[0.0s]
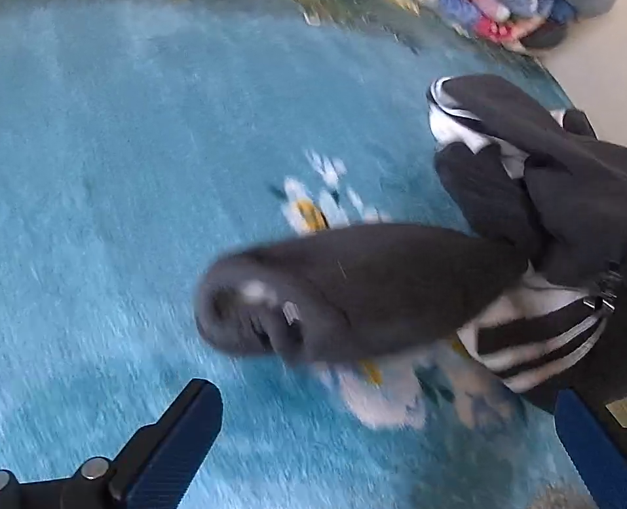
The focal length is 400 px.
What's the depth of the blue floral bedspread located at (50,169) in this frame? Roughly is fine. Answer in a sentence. I'd say 18 centimetres.
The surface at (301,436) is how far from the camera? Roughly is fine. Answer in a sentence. It's 18 centimetres away.
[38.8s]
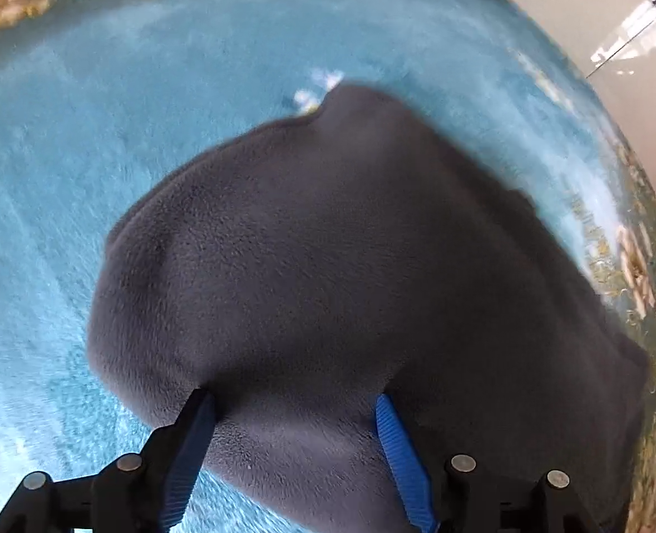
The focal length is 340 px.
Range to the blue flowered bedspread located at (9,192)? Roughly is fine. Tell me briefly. 13 centimetres or so.
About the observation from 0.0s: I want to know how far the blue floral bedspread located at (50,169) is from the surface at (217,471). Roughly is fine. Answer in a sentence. My estimate is 17 centimetres.
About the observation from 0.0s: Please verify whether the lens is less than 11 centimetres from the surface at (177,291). Nope.
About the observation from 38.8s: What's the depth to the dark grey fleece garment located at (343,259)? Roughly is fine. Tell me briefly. 15 centimetres or so.
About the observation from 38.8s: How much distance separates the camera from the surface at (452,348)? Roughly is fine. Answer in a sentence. The camera is 15 centimetres from the surface at (452,348).
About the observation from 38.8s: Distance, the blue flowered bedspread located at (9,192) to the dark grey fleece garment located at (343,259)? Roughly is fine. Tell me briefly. 20 centimetres
